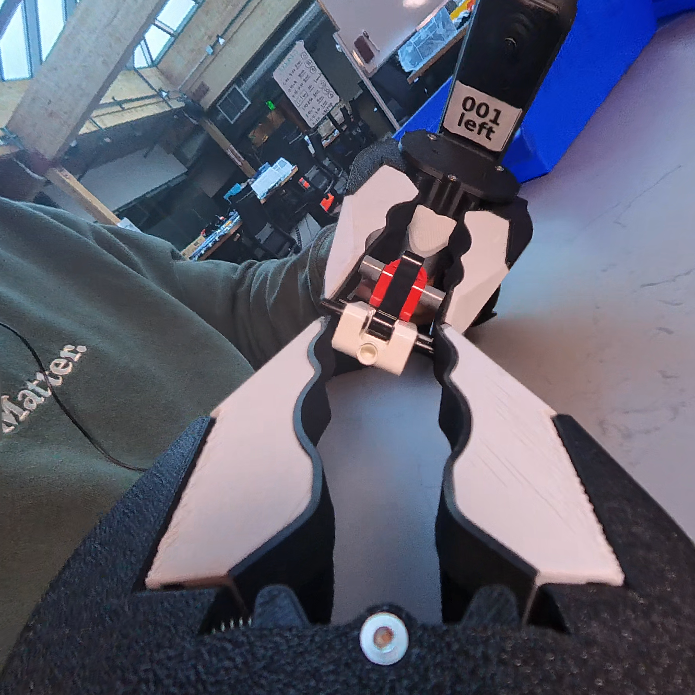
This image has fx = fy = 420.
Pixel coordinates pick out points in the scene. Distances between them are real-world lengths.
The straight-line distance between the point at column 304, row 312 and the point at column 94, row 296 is 161 mm.
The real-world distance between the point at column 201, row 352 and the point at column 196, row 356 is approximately 7 mm.
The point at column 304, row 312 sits 400 mm from the camera.
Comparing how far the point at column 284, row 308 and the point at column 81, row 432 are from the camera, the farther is the point at column 284, row 308.
